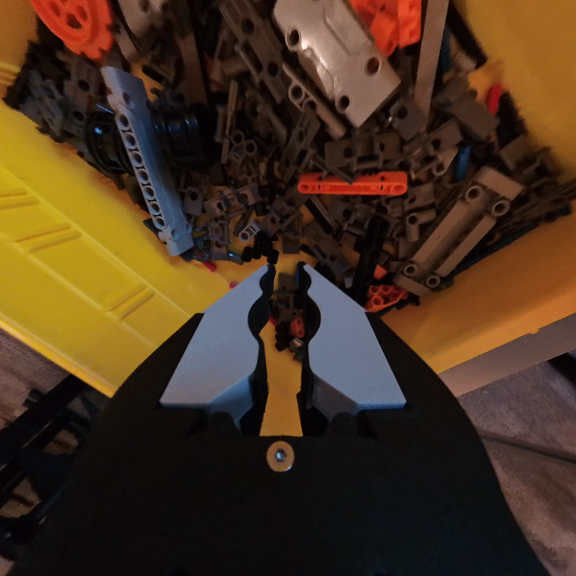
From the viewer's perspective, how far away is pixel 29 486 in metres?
2.19

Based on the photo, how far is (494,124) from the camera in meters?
0.11

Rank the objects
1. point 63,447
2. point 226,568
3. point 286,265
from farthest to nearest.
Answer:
point 63,447
point 286,265
point 226,568

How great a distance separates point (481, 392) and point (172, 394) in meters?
1.43

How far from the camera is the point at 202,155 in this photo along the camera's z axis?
0.12m

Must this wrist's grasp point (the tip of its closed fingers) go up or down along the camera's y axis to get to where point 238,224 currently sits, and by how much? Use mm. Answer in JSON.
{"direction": "up", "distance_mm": 27}

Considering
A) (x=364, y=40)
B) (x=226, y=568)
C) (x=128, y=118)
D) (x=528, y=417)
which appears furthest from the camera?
(x=528, y=417)

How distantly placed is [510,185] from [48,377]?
2279 mm

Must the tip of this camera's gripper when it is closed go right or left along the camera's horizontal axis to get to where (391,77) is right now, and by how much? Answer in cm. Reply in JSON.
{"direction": "right", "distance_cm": 4.1}

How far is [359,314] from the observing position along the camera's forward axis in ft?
0.31

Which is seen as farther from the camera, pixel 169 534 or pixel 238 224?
pixel 238 224

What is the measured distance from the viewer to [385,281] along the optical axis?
6.29 inches

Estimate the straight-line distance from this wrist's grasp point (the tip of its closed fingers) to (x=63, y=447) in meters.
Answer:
2.72

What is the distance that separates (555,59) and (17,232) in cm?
22.5

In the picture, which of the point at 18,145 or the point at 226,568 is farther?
the point at 18,145

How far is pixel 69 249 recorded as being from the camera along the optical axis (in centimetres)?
11.9

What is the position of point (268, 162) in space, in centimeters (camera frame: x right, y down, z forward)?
(-1.1, -7.2, 14.0)

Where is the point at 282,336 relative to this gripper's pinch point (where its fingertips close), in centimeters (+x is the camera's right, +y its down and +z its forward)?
(-0.3, 5.0, 2.6)

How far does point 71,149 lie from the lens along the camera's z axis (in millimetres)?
151

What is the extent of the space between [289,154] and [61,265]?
0.12m

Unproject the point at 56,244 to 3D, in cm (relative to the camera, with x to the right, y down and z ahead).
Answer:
(-11.1, -2.1, 11.6)

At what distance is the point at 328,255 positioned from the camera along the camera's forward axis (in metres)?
0.15

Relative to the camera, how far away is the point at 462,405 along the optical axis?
1.13m

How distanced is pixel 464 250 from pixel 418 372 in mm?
99

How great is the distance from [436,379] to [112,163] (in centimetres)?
17.8

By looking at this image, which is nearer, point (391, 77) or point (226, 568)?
point (226, 568)

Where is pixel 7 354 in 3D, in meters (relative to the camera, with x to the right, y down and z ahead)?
(-1.744, 0.416, 1.505)
